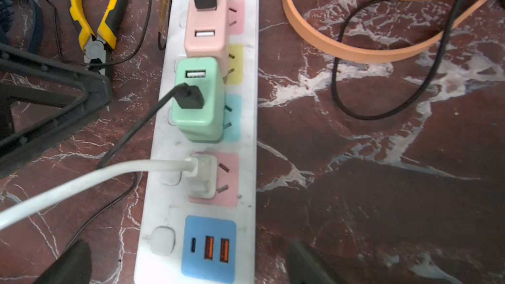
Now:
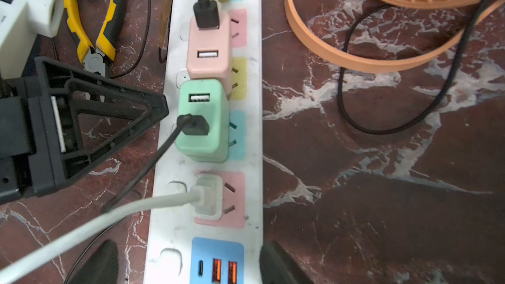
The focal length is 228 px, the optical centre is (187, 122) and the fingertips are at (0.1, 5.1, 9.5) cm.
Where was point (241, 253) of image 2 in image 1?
[233, 230]
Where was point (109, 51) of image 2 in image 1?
[110, 39]
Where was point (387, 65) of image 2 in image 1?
[379, 55]
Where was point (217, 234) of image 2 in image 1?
[210, 212]
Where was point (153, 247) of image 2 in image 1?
[147, 225]
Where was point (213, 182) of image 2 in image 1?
[207, 159]
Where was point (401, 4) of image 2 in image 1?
out of view
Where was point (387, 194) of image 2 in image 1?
[378, 179]
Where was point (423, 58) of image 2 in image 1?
[414, 49]
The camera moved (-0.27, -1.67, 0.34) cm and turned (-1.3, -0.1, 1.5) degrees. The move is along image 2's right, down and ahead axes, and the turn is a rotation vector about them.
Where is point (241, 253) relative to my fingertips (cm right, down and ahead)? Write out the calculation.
Match in image 1: (233, 230)
Lens distortion: small
Corrected for the turn = (233, 230) rotated by (1.3, 0.1, -1.5) degrees = (236, 223)
Parallax in y = 223 - 253 = -30 px
Pixels from centre = 223 - 122 = 101 px
Depth = (focal length · move down - pixels from centre · move ahead) / parallax = (228 · (-1.67) - 101 · 0.34) / (-30) = (-380.76 - 34.34) / (-30) = -415.1 / (-30) = 13.8 cm
Right of the camera ≈ 3.2 cm
Down from the camera ≈ 7.4 cm
Offset = (right, down, depth) - fingertips = (3.2, 7.4, 13.8) - (0.1, 5.1, 9.5) = (3.1, 2.3, 4.3) cm
Between the fingers? no
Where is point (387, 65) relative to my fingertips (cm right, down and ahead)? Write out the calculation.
Match in image 1: (379, 55)
Lens distortion: small
Corrected for the turn = (379, 55) rotated by (1.3, 0.1, -1.5) degrees = (379, 44)
Parallax in y = 44 - 65 = -21 px
Pixels from centre = 44 - 122 = -78 px
Depth = (focal length · move down - pixels from centre · move ahead) / parallax = (228 · (-1.67) - (-78) · 0.34) / (-21) = (-380.76 - (-26.52)) / (-21) = -354.24 / (-21) = 16.9 cm
Right of the camera ≈ 14.9 cm
Down from the camera ≈ -3.9 cm
Offset = (right, down, depth) - fingertips = (14.9, -3.9, 16.9) - (0.1, 5.1, 9.5) = (14.8, -9.0, 7.4) cm
Between the fingers? no
